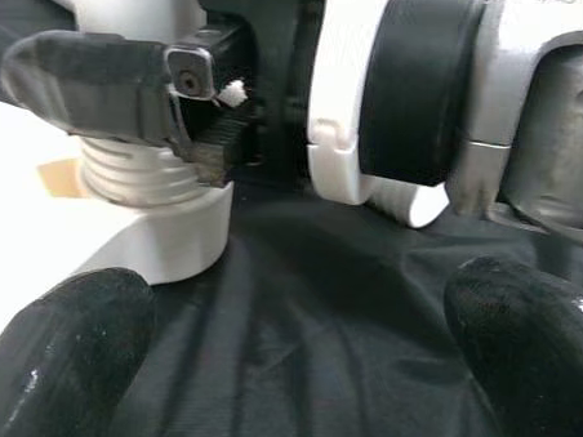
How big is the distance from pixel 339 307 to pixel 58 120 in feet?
0.325

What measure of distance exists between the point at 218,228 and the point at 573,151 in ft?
0.332

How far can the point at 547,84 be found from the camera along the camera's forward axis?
0.099 metres

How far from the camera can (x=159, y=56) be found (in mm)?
108

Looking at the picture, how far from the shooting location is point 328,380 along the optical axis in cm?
14.7

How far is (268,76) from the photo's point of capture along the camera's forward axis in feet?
0.370

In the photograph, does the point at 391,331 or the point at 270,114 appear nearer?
the point at 270,114

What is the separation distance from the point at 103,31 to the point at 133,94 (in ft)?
0.076

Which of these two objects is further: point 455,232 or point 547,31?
point 455,232

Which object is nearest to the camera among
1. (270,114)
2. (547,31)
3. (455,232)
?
(547,31)

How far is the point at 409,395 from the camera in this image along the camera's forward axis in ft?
0.485

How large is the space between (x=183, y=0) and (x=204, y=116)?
1.11 inches

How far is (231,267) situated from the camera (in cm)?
17.6

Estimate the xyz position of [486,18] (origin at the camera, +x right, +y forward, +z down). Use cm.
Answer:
(3.6, 10.2, -3.7)

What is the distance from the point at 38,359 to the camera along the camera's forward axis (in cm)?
6.1

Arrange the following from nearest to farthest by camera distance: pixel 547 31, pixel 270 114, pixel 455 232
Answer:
pixel 547 31 < pixel 270 114 < pixel 455 232

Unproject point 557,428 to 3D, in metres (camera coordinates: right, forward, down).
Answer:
(0.034, 0.068, 0.027)

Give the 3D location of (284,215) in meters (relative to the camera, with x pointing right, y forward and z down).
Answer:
(-0.003, 0.199, -0.001)

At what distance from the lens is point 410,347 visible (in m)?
0.160

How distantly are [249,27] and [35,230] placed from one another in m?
0.081

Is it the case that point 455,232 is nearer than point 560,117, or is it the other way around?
point 560,117

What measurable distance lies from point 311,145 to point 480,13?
40 mm

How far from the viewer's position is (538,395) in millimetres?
72
